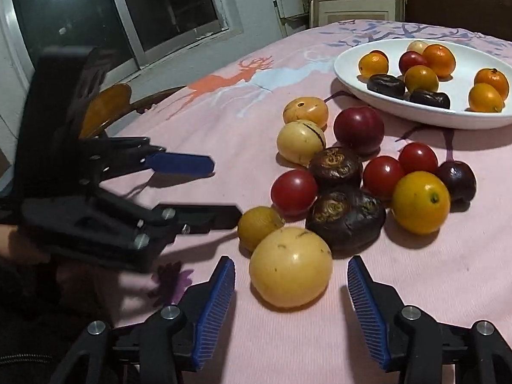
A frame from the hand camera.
If the orange fruit at pixel [441, 60] is nudged a bit to the right in the camera view, does the horizontal gap between it and the pale yellow fruit at pixel [291, 263] shrink?
A) no B) yes
Answer: A
To set a cup down right next to the orange fruit at pixel [441, 60], which side of the image should it go on, left or right?
A) left B) right
Answer: B
With two side-by-side cameras at this spot, which would have the bigger pixel offset between views: the pale yellow fruit at pixel [291, 263] or the orange fruit at pixel [441, 60]?
A) the orange fruit B) the pale yellow fruit
Answer: B
After exchanging the positions of the orange fruit at pixel [441, 60] and the pale yellow fruit at pixel [291, 263], would the camera see the pale yellow fruit at pixel [291, 263] as the nearer of the two?
A) yes B) no
Answer: B
